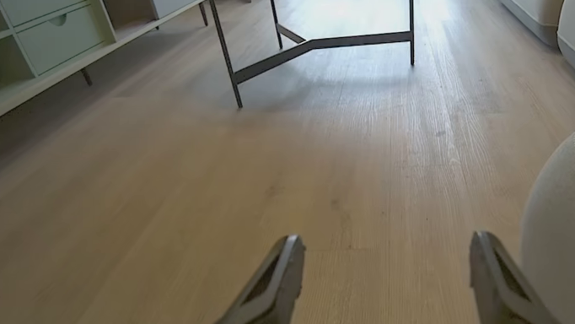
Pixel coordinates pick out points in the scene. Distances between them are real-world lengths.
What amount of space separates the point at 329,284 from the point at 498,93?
2.932 ft

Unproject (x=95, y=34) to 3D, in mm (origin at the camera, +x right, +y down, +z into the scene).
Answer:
(-705, -480, 1770)

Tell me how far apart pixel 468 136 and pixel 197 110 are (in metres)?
0.925

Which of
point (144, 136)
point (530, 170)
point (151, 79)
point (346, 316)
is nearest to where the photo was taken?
point (346, 316)

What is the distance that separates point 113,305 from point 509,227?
0.759m

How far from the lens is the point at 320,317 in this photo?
0.683 m

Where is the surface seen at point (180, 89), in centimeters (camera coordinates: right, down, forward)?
(-39.8, -27.8, 175.3)

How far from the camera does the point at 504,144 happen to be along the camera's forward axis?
0.989 metres

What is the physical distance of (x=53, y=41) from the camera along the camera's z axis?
1582 millimetres

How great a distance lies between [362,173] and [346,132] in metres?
0.226

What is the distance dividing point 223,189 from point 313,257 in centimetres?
36.5

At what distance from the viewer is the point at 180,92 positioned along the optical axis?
1738 millimetres

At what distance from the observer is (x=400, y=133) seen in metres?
1.140

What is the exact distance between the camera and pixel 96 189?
121.9 cm

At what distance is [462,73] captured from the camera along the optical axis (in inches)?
55.78

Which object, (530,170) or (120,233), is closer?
(530,170)

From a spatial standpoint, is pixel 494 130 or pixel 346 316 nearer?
pixel 346 316

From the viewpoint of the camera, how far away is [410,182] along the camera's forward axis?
943 mm

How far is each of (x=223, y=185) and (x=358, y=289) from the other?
0.504 m

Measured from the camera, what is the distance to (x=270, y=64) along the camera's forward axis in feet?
5.130

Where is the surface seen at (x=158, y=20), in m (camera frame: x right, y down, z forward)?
(-0.567, -0.643, 2.088)

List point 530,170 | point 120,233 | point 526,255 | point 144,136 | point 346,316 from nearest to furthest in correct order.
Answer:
point 526,255 → point 346,316 → point 530,170 → point 120,233 → point 144,136

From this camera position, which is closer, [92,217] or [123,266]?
[123,266]
